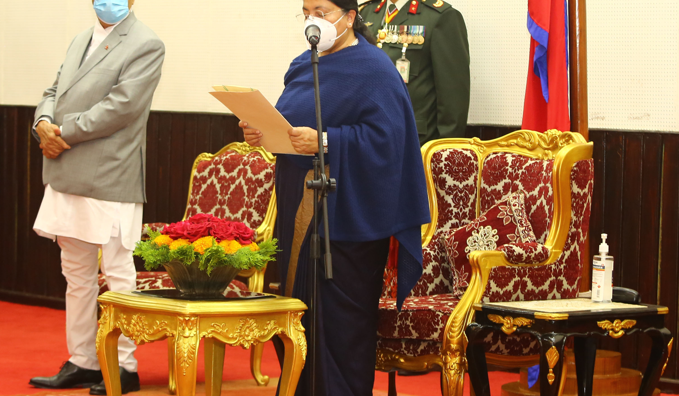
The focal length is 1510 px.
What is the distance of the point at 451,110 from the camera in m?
6.85

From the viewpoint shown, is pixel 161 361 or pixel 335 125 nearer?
pixel 335 125

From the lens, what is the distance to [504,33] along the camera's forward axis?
7104 millimetres

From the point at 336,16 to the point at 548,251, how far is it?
1.30 meters

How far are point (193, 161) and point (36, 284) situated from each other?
1.54 m

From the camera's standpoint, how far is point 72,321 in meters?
6.33

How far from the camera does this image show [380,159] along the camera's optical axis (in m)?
5.00

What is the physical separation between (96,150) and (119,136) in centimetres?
11

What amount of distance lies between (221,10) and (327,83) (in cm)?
334

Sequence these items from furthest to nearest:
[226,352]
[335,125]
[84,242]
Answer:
1. [226,352]
2. [84,242]
3. [335,125]

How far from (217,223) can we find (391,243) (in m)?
1.33

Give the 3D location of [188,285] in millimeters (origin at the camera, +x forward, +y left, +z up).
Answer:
(4916, 492, -287)

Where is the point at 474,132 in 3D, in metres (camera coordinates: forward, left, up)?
(7.21, -0.64, 0.31)

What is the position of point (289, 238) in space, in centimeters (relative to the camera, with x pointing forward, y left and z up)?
(510, 17, -14)

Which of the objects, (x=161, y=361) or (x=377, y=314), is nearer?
(x=377, y=314)

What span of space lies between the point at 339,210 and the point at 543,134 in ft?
4.36

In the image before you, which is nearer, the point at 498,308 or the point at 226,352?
the point at 498,308

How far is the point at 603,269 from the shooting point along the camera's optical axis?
547 cm

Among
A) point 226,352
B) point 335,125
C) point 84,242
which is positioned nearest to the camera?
point 335,125

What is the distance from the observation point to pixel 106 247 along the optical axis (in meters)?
6.20

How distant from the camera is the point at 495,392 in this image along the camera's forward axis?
6626 mm

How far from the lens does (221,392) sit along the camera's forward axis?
20.9 feet

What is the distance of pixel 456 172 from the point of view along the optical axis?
6.02 metres
